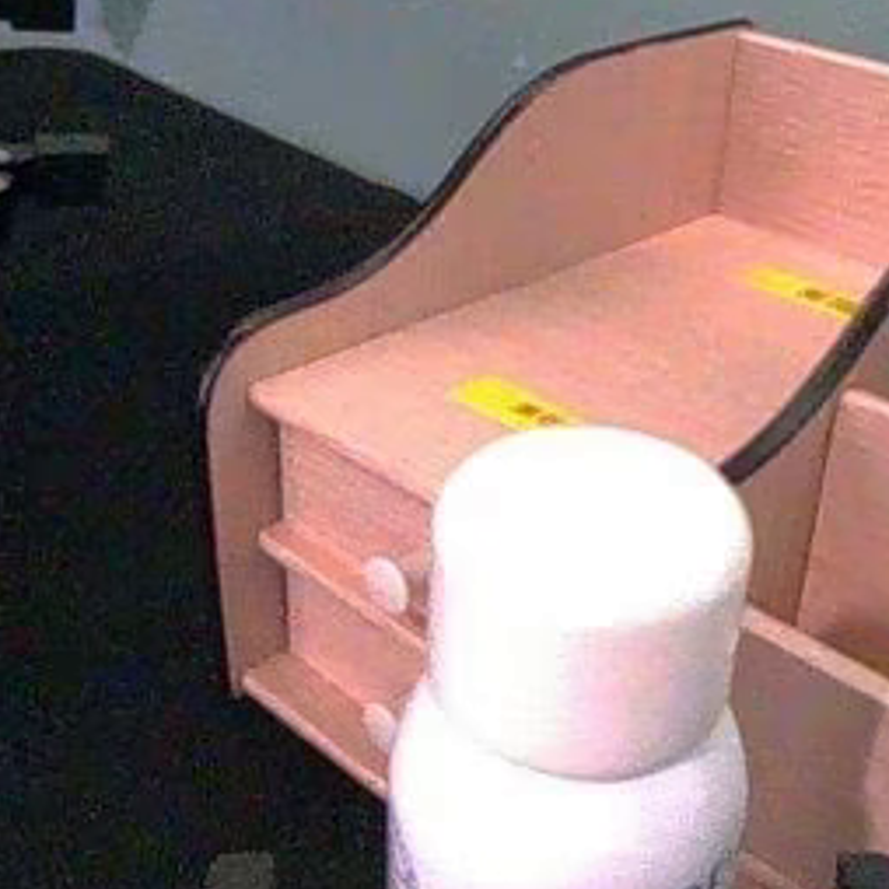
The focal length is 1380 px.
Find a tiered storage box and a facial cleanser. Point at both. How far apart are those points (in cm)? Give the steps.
Tiered storage box: at (537, 320), depth ~ 34.1 cm
Facial cleanser: at (572, 845), depth ~ 15.3 cm
Difference in the image plane ~ 7.7 cm
Depth difference = 34.1 - 15.3 = 18.8 cm
Straight-line distance = sqrt(difference in the image plane**2 + depth difference**2) = sqrt(7.7**2 + 18.8**2) = 20.3 cm
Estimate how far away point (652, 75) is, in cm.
36.5
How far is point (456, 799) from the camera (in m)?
0.157
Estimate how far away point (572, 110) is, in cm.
34.7
